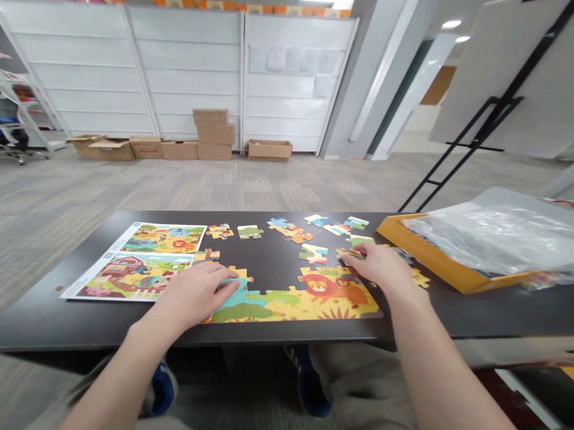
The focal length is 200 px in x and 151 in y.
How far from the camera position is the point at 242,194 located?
71.69 inches

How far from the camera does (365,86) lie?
2.45 meters

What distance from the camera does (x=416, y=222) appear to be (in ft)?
1.76

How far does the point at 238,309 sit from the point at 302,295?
0.11m

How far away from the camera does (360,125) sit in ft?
9.08

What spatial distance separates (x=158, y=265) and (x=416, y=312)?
41.2cm

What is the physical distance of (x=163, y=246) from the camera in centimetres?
39.7

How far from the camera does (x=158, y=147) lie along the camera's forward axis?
2.36 m

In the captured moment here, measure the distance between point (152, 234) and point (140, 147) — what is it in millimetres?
2681

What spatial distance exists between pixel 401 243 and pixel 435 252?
2.98 inches

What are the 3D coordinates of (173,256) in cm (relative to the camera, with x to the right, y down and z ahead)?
(-22.8, 11.2, 37.4)

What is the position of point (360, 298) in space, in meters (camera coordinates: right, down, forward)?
(0.119, 0.182, 0.363)

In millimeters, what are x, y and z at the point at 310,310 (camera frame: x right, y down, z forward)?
(33, 195, 323)

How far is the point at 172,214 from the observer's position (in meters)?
1.47

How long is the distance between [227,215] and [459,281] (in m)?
1.36

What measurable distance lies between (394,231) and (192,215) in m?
1.38

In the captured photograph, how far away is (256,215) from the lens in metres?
1.62

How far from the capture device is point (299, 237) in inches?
19.30
